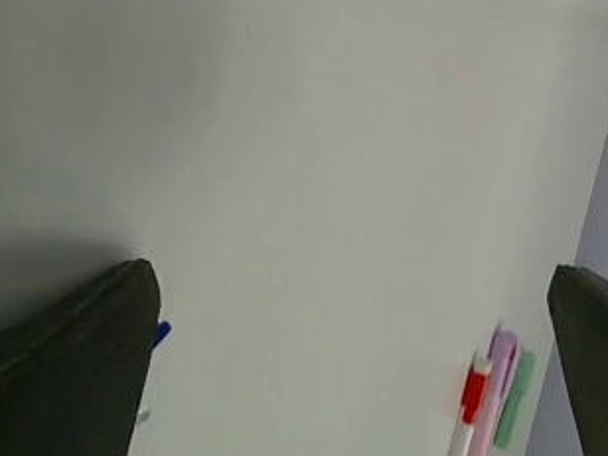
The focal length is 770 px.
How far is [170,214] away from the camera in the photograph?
16.0 cm

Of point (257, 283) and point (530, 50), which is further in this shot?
point (530, 50)

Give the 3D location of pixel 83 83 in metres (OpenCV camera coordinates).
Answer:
(-0.036, -0.024, 0.129)

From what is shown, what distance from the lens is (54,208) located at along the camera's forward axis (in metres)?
0.132

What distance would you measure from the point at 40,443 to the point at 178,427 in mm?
91

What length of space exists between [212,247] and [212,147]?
0.025 meters

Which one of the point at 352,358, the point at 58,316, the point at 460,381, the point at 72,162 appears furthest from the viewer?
the point at 460,381

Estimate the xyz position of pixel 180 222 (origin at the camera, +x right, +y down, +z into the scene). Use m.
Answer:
(-0.026, -0.001, 0.164)

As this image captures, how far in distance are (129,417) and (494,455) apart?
585 millimetres

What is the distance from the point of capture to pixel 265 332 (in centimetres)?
21.3

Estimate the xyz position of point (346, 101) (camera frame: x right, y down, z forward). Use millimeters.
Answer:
(12, -36, 218)

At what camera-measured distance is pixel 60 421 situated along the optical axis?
0.104 meters

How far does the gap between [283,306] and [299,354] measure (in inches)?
0.99

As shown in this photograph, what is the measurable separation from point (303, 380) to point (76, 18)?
151 mm

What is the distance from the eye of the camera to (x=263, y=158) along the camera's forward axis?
18.7cm

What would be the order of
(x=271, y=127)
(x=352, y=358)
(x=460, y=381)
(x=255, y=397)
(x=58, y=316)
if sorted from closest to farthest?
(x=58, y=316) < (x=271, y=127) < (x=255, y=397) < (x=352, y=358) < (x=460, y=381)

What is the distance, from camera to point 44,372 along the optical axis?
0.323 ft

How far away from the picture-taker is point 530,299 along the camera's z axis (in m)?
0.616

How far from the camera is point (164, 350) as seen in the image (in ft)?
0.566

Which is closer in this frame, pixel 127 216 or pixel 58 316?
pixel 58 316

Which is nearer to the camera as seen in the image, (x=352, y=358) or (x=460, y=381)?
(x=352, y=358)

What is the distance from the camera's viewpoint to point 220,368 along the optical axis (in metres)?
0.197

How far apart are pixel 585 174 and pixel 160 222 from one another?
64.6 cm
